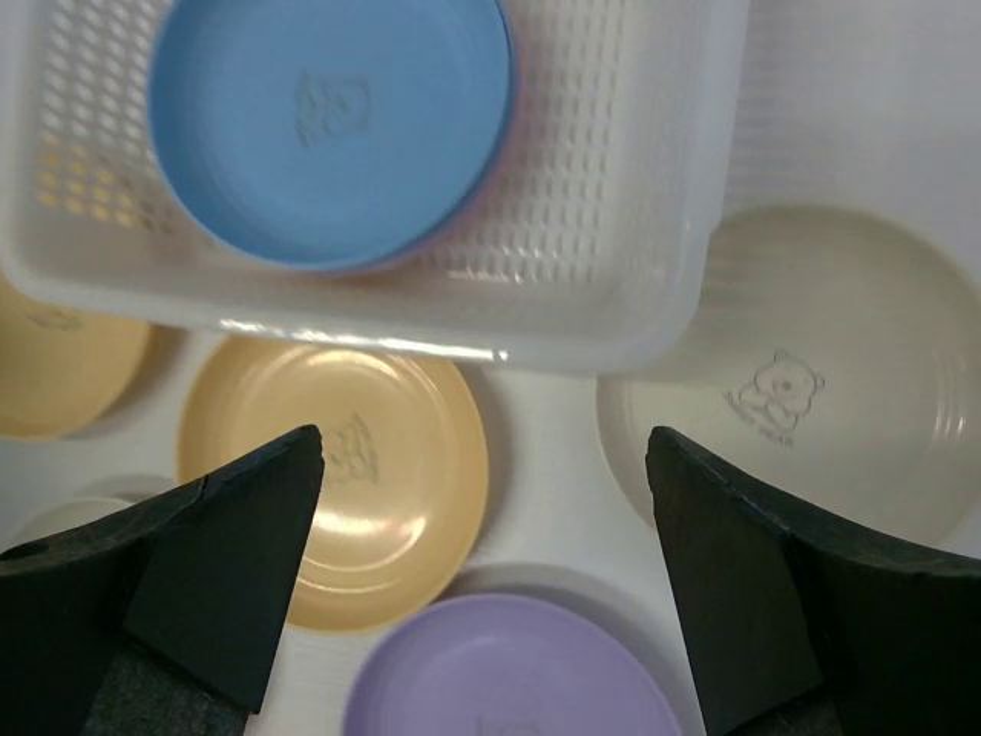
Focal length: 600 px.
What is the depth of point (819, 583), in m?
0.067
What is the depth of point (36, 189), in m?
0.304
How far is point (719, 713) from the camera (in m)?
0.099
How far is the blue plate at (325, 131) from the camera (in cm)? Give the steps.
Real size: about 19.1 cm
Edge pixels: (150, 135), (505, 135)
Size in the image = 505 - 150 = 355 px
Distance = focal length * real size / size in the image = 600 * 19.1 / 355 = 32.3 cm
